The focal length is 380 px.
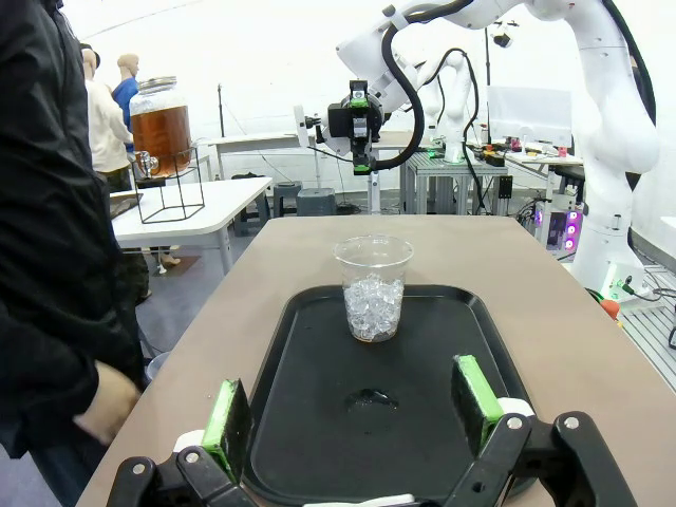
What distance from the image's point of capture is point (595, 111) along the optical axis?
0.612 metres

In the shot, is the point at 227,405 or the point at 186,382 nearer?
the point at 227,405

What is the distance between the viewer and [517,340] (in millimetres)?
428

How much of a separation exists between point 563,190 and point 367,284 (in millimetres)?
2690

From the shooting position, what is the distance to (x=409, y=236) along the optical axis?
0.761 meters

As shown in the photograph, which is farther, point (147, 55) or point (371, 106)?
point (147, 55)

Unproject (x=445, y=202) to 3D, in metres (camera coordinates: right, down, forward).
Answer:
(0.734, -0.395, 2.549)

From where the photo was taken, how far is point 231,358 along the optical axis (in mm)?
430

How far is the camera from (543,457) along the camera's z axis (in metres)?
0.086

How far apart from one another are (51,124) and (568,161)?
2.553m

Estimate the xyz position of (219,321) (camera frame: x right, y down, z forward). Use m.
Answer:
(-0.164, 0.085, 0.504)

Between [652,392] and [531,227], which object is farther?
[531,227]

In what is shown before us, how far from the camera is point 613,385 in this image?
1.076 feet

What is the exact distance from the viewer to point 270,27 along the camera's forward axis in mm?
3104

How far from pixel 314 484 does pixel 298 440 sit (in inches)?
1.98

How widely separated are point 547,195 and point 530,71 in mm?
1182

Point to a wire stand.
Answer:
(201,195)

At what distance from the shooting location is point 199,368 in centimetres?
41.3
